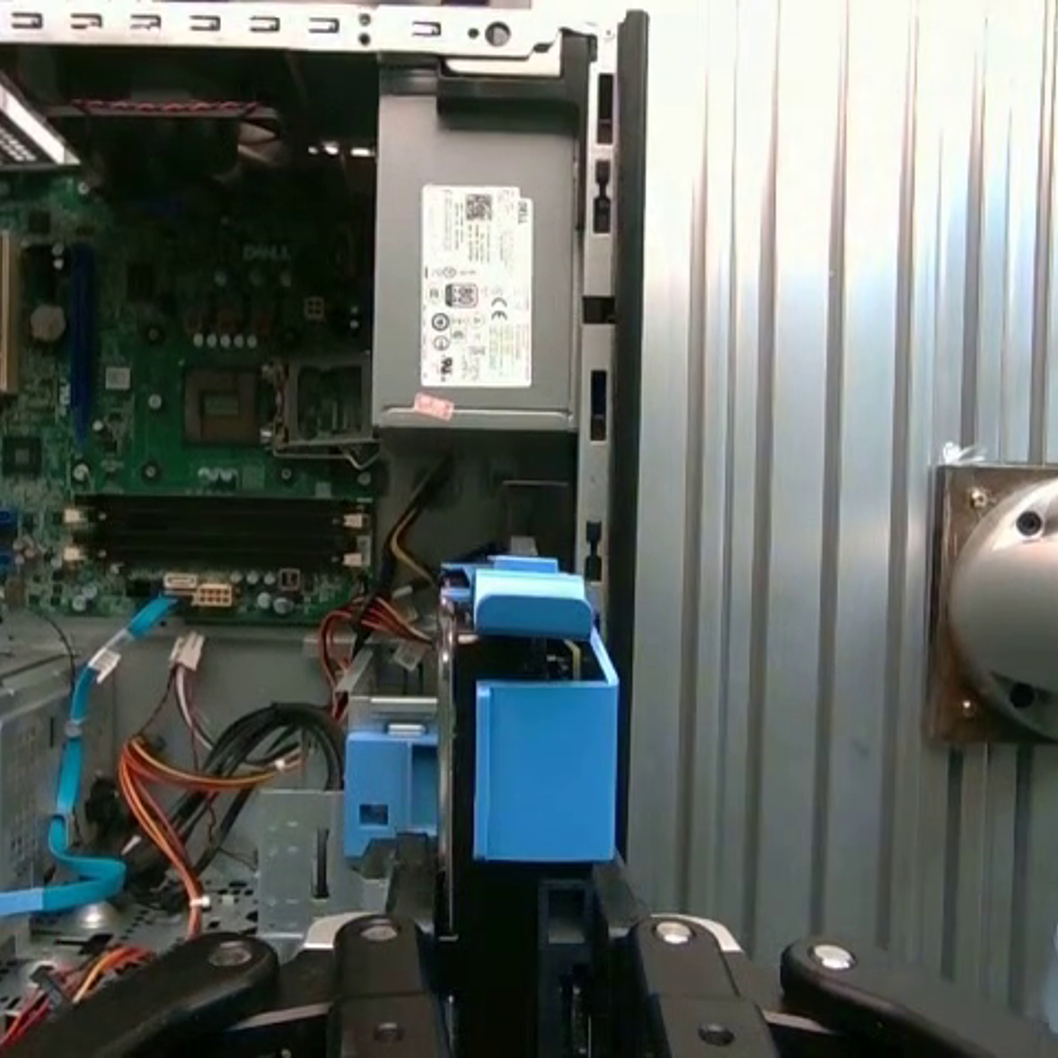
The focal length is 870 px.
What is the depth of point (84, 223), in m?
0.472
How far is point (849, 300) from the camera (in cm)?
49.2
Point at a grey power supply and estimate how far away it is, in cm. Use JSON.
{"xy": [477, 276], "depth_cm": 33.5}
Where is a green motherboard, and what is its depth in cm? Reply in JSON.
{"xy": [162, 397], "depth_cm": 47.4}
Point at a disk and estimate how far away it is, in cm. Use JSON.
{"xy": [538, 759], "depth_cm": 11.9}
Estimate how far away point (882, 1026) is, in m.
0.095
